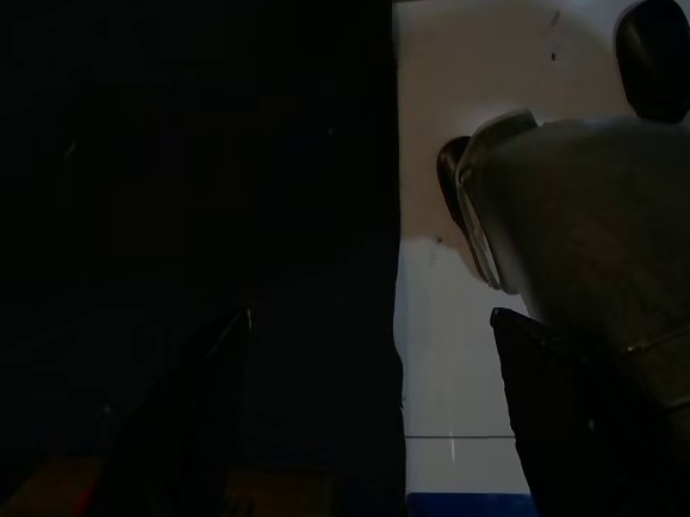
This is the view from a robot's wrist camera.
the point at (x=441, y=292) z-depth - 21.4 inches
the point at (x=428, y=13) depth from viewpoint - 19.3 inches
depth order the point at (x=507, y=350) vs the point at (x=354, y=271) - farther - the point at (x=354, y=271)
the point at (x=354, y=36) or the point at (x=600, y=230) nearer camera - the point at (x=600, y=230)
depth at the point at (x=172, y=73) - 18.7 inches
